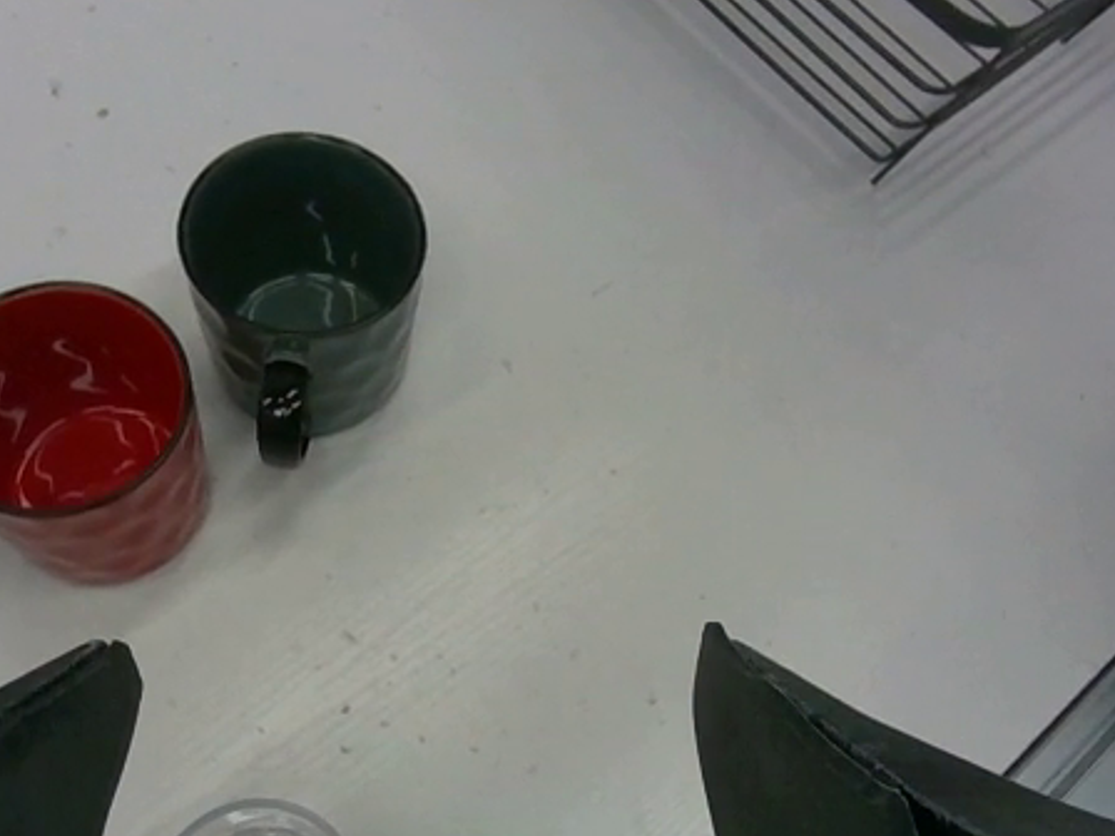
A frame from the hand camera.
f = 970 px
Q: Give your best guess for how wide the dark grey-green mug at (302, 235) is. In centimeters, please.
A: The width across the dark grey-green mug at (302, 235) works out to 8.8 cm.
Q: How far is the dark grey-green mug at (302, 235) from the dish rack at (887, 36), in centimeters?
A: The estimated distance from the dish rack at (887, 36) to the dark grey-green mug at (302, 235) is 37.0 cm.
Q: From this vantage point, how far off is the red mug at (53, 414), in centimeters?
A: The distance between the lens and the red mug at (53, 414) is 37.7 cm.
